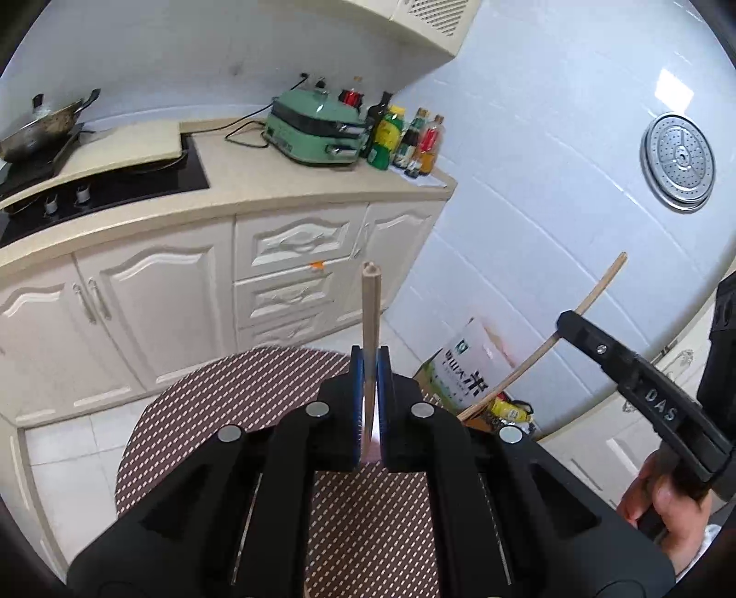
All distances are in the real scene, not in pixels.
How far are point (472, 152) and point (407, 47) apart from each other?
0.614 m

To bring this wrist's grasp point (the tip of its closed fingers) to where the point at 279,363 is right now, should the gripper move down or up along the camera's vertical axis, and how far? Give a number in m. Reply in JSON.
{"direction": "down", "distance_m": 0.087}

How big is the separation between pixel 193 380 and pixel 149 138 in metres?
0.614

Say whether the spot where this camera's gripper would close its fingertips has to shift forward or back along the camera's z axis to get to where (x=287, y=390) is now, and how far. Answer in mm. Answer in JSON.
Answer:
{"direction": "forward", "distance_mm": 254}

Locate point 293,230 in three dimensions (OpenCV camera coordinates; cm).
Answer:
(-19.6, -13.9, 70.9)

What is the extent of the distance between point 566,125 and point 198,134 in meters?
1.205

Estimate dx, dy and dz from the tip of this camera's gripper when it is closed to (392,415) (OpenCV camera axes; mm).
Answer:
(7, 4, -53)

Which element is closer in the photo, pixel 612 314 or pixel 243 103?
pixel 612 314

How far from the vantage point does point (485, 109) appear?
820mm

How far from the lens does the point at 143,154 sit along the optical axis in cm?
43.0

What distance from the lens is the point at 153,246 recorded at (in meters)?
0.470

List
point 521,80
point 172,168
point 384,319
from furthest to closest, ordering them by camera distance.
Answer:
point 384,319 > point 521,80 > point 172,168

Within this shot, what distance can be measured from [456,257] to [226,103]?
1.065 metres

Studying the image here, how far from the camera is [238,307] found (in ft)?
2.550

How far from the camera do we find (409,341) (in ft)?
4.651

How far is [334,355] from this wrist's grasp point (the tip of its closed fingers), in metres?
0.340

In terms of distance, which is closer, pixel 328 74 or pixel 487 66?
pixel 487 66

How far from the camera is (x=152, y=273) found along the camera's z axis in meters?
0.507

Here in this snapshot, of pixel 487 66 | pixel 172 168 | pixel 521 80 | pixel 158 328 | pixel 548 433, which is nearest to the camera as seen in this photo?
pixel 172 168

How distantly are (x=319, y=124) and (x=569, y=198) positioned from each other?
782 millimetres

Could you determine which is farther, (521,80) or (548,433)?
(548,433)

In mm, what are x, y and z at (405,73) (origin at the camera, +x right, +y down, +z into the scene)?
(163, -935, 1003)

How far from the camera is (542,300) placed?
2.808ft

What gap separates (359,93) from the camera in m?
0.928

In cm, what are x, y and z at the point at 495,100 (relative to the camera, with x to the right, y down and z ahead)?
(44.6, -64.8, 77.8)

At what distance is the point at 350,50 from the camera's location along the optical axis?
858mm

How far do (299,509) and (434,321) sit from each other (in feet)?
4.149
